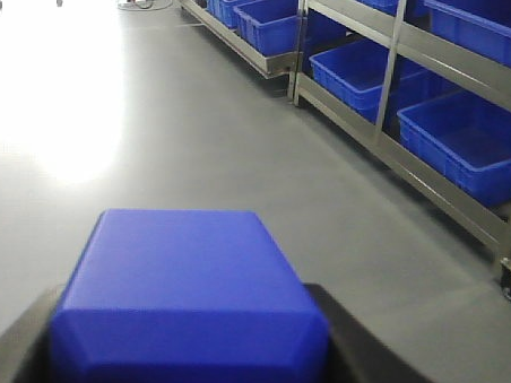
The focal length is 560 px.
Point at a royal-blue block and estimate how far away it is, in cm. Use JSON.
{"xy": [184, 320], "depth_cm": 8.8}
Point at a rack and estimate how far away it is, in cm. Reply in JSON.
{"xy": [468, 74], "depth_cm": 159.2}
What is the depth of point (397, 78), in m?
1.957
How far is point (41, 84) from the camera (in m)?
2.949
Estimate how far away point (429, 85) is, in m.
2.023
